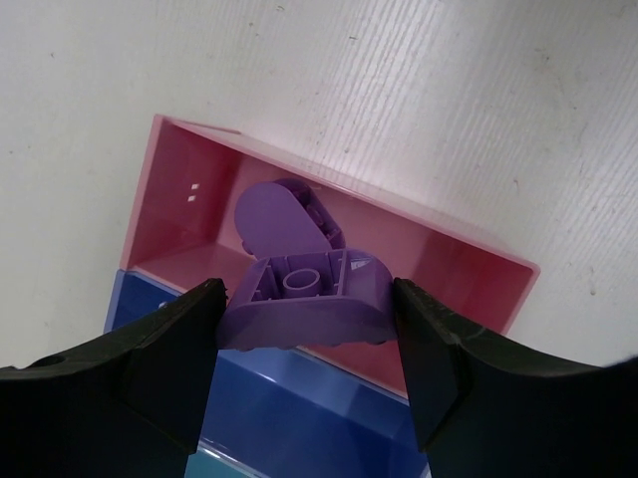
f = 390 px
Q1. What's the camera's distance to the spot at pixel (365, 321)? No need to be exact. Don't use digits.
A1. five inches

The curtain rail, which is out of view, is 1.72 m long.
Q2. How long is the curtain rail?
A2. 1.72 m

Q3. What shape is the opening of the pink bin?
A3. Rectangular

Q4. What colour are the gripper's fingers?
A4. Black

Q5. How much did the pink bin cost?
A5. I can't tell what the pink bin cost from a photo.

